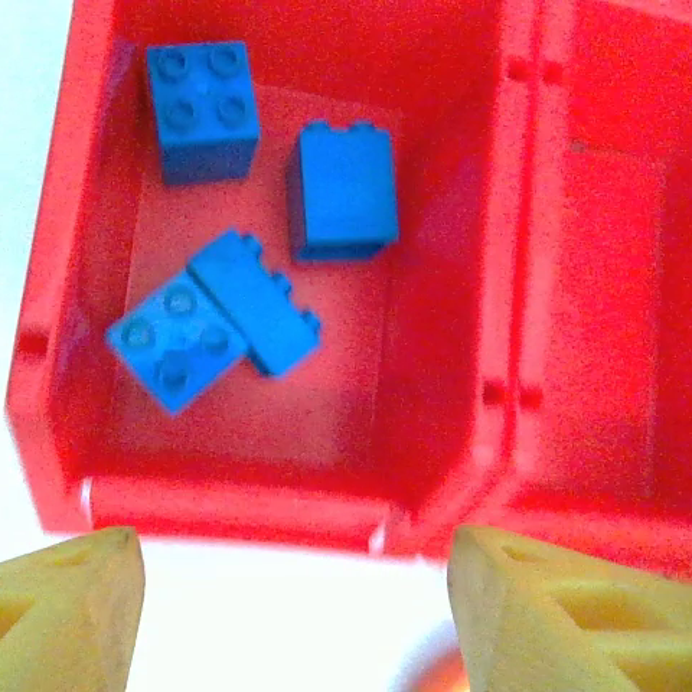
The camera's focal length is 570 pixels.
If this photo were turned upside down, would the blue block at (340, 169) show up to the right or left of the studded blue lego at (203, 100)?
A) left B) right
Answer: A
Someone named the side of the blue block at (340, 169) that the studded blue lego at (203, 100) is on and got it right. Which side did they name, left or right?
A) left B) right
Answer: A
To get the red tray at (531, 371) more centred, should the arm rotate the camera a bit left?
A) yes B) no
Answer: B
